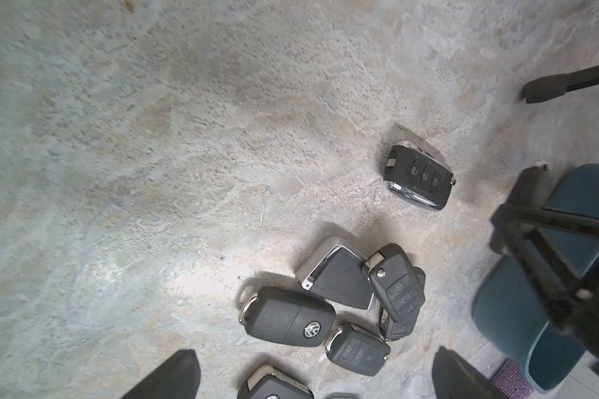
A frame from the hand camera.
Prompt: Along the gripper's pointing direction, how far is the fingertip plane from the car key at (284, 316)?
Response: Around 0.058 metres.

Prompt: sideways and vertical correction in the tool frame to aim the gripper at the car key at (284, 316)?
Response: Left 0.021 metres and down 0.042 metres.

